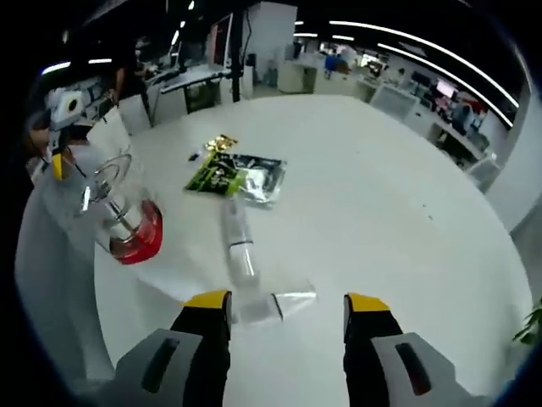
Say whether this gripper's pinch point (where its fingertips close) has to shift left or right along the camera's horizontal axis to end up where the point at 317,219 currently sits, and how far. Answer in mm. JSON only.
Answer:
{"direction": "right", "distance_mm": 40}

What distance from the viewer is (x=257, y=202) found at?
0.266 metres

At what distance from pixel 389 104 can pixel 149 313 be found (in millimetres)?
1879

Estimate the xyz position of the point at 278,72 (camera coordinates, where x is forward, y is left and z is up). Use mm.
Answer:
(2874, 76, 2835)

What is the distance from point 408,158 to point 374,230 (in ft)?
1.159

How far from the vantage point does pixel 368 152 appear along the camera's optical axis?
1.327ft

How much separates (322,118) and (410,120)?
1698 millimetres

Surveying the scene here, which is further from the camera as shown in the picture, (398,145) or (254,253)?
(398,145)

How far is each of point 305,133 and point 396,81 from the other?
5.442 m

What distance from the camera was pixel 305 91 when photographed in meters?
3.020

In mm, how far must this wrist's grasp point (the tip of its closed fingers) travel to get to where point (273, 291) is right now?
72

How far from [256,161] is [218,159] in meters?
0.077

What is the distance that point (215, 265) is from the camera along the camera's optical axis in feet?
0.654

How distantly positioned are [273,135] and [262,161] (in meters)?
0.123

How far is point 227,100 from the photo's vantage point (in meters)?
1.516

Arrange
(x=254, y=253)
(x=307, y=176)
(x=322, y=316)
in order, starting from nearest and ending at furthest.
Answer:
(x=322, y=316)
(x=254, y=253)
(x=307, y=176)

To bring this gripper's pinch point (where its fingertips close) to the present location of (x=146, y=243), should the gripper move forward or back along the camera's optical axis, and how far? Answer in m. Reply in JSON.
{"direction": "back", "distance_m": 0.050}

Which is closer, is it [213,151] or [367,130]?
[213,151]

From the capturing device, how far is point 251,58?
9.085ft

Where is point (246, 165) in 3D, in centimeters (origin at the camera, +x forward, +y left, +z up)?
(31.7, 6.6, 8.2)

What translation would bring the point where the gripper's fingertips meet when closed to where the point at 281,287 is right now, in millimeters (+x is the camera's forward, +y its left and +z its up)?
(62, 12, -32)

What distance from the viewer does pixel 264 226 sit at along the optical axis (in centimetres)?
24.1

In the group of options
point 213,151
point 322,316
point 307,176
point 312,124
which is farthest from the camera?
point 312,124

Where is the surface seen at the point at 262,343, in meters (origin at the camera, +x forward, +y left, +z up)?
(0.147, 0.020, -0.138)

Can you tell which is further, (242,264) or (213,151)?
(213,151)

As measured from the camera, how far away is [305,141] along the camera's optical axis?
1.311 feet

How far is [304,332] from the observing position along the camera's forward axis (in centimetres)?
15.8
